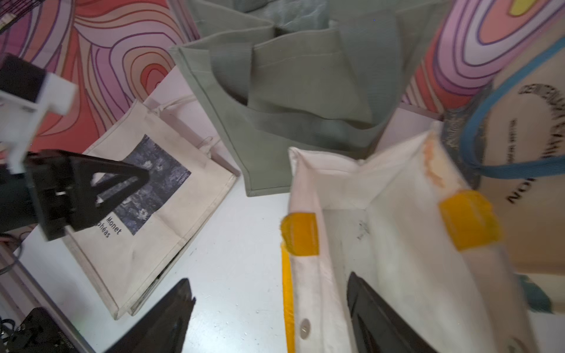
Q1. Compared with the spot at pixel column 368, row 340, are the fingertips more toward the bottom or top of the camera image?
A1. The fingertips are closer to the top edge than the spot at pixel column 368, row 340.

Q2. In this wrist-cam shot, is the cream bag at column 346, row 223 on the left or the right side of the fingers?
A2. Right, judging by the image.

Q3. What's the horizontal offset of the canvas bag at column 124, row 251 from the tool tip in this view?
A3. Approximately 29.7 cm left.

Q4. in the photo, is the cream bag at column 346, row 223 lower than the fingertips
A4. No.

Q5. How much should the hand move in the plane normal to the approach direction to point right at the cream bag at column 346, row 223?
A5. Move the gripper 13.8 cm right and 15.9 cm down.

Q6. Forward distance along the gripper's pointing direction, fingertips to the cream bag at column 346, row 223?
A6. About 24.2 cm, forward only.

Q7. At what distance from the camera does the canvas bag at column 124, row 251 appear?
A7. It's roughly 39.2 cm from the lens.

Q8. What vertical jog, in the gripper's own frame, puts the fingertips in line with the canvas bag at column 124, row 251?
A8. Move 21.2 cm down.

